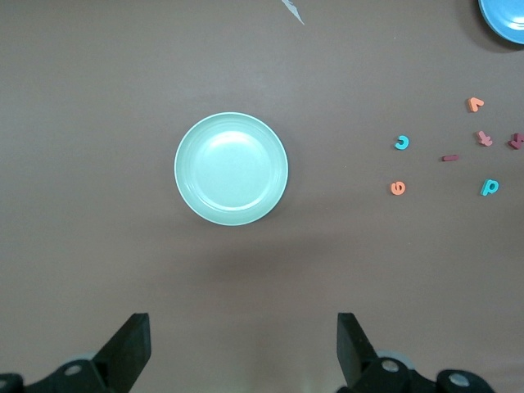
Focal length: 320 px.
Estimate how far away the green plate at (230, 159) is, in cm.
55.6
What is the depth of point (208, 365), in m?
0.647
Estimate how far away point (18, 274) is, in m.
0.602
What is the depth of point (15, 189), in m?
0.573
